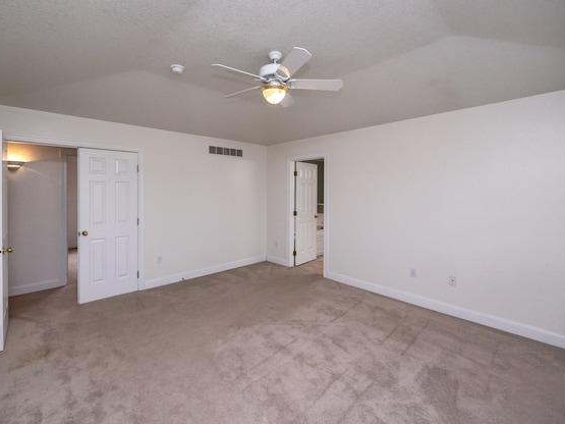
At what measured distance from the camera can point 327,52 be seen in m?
2.28

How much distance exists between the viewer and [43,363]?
2.25 meters

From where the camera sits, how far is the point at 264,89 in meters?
2.08

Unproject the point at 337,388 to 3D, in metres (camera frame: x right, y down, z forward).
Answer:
(0.42, 1.37, 2.10)

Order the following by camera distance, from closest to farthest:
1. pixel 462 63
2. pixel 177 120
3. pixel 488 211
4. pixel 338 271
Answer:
1. pixel 462 63
2. pixel 488 211
3. pixel 177 120
4. pixel 338 271

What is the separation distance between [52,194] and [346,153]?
4.79m

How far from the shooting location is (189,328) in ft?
9.61

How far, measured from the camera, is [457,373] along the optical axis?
235 cm

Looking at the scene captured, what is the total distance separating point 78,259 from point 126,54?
278 cm

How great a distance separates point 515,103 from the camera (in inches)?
119

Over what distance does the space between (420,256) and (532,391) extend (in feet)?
5.73

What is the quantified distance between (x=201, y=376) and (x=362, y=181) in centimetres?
340

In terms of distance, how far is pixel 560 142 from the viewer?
9.24ft

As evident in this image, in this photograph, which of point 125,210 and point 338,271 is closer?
point 125,210

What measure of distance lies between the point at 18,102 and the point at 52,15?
1921 millimetres

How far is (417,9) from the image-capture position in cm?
181

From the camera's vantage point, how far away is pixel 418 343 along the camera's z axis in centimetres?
278

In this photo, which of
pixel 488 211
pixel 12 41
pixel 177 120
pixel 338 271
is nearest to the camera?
pixel 12 41

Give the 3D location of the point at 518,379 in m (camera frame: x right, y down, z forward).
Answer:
(1.93, 1.37, 2.31)

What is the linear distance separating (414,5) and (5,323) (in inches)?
178

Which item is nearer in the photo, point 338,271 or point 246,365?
point 246,365

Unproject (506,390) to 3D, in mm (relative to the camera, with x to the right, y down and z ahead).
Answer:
(1724, 1384, 2174)

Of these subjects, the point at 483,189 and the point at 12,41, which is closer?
the point at 12,41
